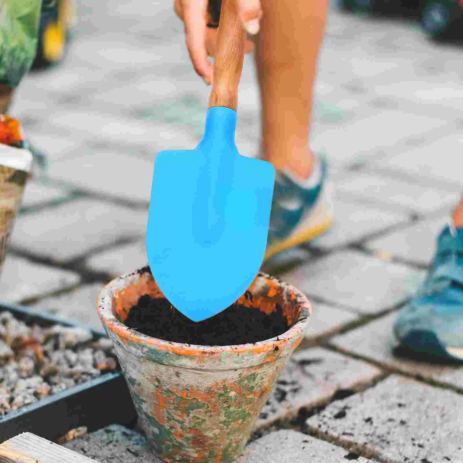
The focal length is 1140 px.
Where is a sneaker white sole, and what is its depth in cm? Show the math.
Position in the image: (309, 223)
Edges: (264, 261), (333, 199)
Size in the image = √((333 − 264)² + (261 − 199)²) = 93 px
Real size ≈ 10.3 cm
Distance = focal length × real size / size in the image = 1140 × 10.3 / 93 = 126.3 cm
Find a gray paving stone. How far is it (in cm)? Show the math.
Position in the image: (356, 281)
Edges: (282, 275), (417, 285)
Size in the image = √((417 − 282)² + (285 − 275)²) = 135 px
Real size ≈ 14.5 cm
Distance = focal length × real size / size in the image = 1140 × 14.5 / 135 = 122.4 cm
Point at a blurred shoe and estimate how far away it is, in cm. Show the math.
Position in the image: (299, 209)
Edges: (266, 260), (326, 161)
Size in the image = √((326 − 266)² + (260 − 161)²) = 116 px
Real size ≈ 12.4 cm
Distance = focal length × real size / size in the image = 1140 × 12.4 / 116 = 121.9 cm
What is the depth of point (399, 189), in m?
1.505
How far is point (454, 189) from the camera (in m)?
1.503
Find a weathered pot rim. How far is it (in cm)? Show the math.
Position in the image: (195, 348)
Edges: (101, 317), (303, 331)
Size in the image = √((303 − 101)² + (331 − 317)²) = 202 px
Real size ≈ 15.3 cm
Distance = focal length × real size / size in the image = 1140 × 15.3 / 202 = 86.3 cm
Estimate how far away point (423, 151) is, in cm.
165.7
